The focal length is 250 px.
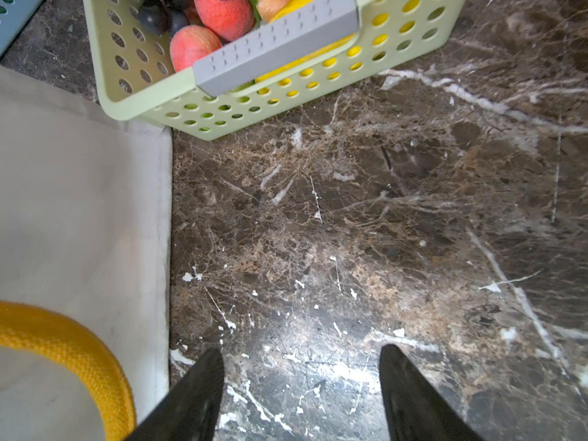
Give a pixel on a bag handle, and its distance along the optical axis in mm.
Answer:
(64,344), 126 mm

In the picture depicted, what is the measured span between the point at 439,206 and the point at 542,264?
0.06 meters

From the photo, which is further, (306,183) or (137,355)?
(137,355)

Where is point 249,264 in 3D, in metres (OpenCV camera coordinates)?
(-0.036, 0.034, 0.204)

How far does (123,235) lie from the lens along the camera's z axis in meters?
0.21

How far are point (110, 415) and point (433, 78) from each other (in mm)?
282

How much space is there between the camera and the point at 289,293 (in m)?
0.19

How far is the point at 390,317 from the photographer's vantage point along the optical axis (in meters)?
0.17

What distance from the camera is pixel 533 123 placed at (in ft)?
0.47

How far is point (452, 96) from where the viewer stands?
0.16 metres

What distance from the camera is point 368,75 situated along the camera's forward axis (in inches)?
6.63

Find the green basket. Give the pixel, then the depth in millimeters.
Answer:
[293, 103], 182 millimeters

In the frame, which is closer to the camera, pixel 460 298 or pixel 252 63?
pixel 252 63

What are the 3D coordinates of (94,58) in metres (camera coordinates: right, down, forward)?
(-0.115, -0.088, 0.146)

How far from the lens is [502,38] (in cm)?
14.8

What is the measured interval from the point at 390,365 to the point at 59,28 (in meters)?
0.44

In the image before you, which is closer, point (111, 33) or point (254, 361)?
point (111, 33)

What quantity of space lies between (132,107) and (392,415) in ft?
0.58

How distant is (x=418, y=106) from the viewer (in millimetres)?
163
